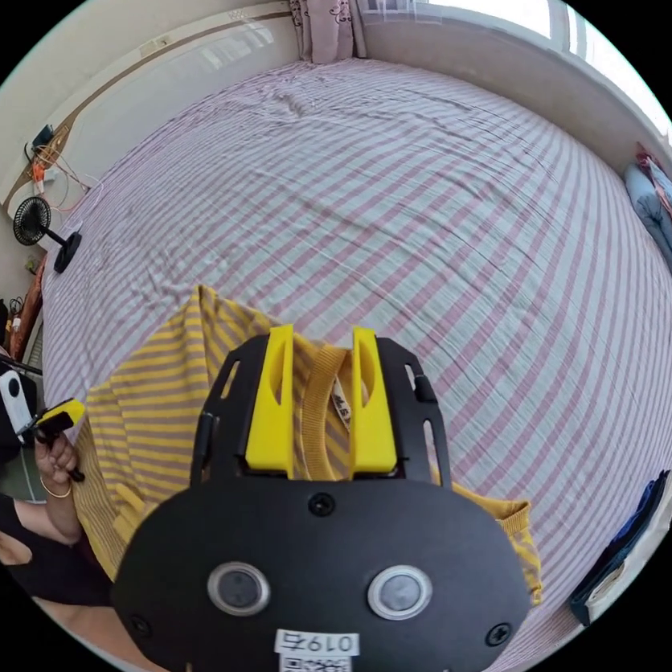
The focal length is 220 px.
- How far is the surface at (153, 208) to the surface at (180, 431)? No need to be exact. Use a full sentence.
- The straight-line distance between the surface at (153, 208) and the surface at (180, 431) is 57 cm.
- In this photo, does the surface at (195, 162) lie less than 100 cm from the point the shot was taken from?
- yes
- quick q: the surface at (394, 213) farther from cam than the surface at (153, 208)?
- no
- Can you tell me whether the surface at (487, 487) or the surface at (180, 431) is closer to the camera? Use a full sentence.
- Of the surface at (180, 431) and the surface at (487, 487), the one nearer the lens is the surface at (487, 487).
